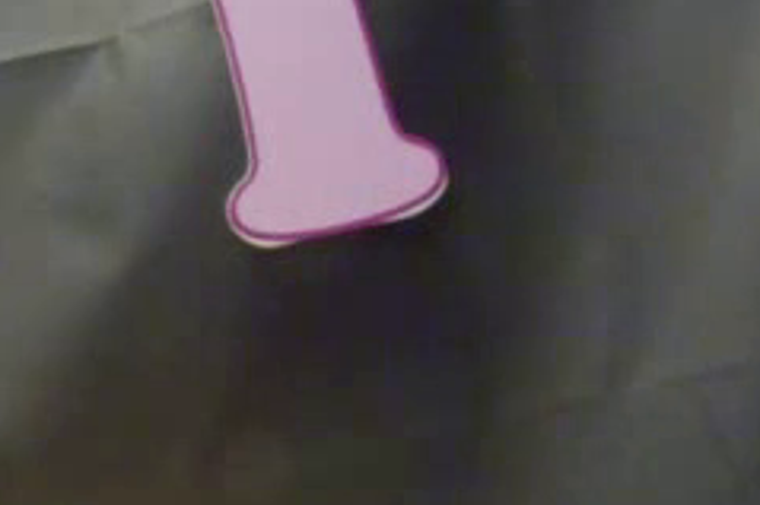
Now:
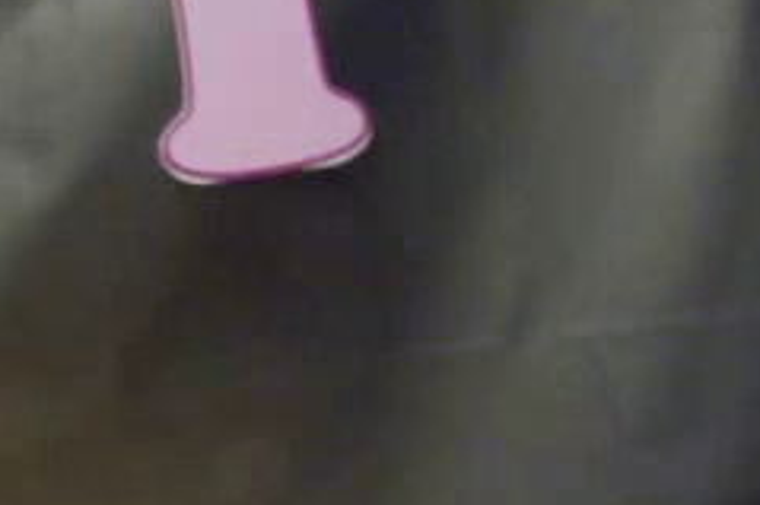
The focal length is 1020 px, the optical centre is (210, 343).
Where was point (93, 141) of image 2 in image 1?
[158, 208]
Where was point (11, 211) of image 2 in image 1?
[77, 286]
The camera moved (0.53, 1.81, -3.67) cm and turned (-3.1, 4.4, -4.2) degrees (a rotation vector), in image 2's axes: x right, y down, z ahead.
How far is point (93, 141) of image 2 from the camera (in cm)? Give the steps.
In image 1: (158, 208)
Lens distortion: too large to triangulate
Estimated depth ≈ 76.7 cm
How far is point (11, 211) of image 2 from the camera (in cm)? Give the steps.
In image 1: (77, 286)
Lens distortion: too large to triangulate
Estimated depth ≈ 77.1 cm
